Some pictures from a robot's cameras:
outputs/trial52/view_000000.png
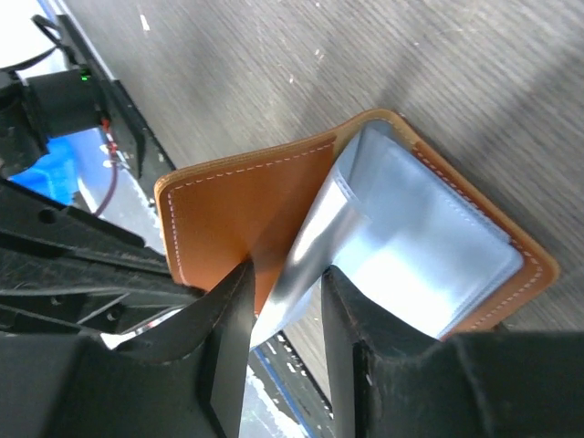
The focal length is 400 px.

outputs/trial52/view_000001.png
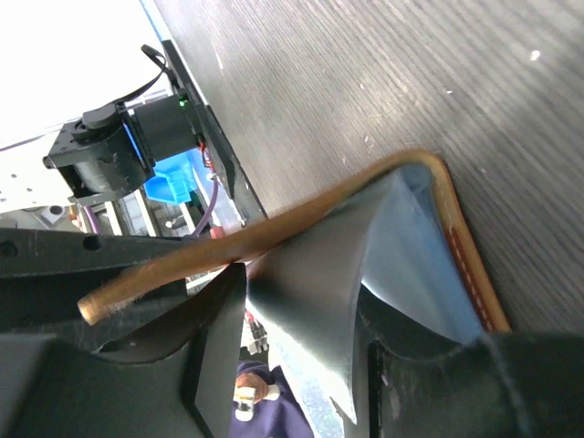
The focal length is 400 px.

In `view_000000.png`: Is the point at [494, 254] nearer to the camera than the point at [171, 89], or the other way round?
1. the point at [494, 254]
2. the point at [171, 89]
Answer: 1. the point at [494, 254]
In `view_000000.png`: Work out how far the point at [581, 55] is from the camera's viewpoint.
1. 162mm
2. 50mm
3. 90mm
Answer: 3. 90mm
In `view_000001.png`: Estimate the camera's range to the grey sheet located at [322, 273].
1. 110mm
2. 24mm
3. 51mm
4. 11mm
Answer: 1. 110mm
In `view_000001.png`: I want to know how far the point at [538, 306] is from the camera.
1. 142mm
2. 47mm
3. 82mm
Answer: 3. 82mm
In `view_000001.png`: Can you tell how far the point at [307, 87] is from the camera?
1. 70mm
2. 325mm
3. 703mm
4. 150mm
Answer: 4. 150mm
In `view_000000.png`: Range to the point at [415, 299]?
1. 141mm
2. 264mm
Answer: 1. 141mm
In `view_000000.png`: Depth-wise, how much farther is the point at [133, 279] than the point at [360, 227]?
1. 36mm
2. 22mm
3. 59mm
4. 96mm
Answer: 3. 59mm
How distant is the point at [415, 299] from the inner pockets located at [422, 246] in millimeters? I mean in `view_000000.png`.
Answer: 22mm.
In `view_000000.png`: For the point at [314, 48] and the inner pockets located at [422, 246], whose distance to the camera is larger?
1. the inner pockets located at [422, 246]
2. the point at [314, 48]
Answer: 2. the point at [314, 48]
